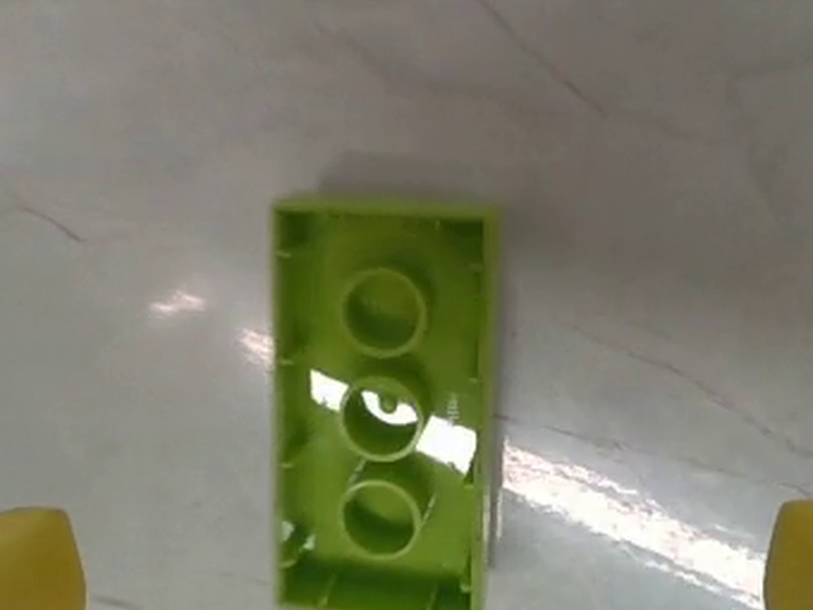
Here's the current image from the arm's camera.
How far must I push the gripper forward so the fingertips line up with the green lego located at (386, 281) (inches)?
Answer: 1.9 inches.
